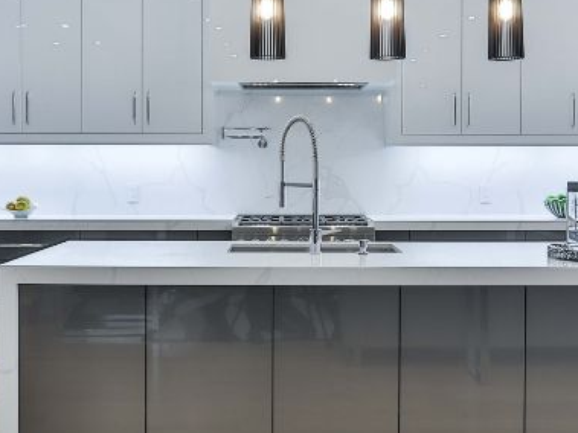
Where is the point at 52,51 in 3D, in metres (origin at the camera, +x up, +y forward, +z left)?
(1.03, 5.58, 1.46)

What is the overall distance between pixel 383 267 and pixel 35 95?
338 centimetres

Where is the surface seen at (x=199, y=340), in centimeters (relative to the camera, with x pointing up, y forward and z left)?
(-41, 304, 30)

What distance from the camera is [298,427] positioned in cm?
306

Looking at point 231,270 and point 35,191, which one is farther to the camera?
point 35,191

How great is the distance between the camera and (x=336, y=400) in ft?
10.00

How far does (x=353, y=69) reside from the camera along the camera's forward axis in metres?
5.26

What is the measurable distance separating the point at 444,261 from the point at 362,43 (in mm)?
2493

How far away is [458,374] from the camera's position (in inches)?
119

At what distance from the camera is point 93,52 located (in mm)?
5576

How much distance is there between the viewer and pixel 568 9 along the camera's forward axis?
5.55 metres

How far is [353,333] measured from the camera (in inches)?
120

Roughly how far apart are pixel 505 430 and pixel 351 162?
10.2 feet

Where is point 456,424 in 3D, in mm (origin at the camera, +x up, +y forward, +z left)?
(-689, 3044, -559)

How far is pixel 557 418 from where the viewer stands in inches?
119

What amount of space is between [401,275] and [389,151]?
3.11 meters

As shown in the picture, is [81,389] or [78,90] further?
[78,90]

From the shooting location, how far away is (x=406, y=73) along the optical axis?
5556 millimetres

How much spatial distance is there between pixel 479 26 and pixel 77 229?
9.03 ft

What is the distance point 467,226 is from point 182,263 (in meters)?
2.73
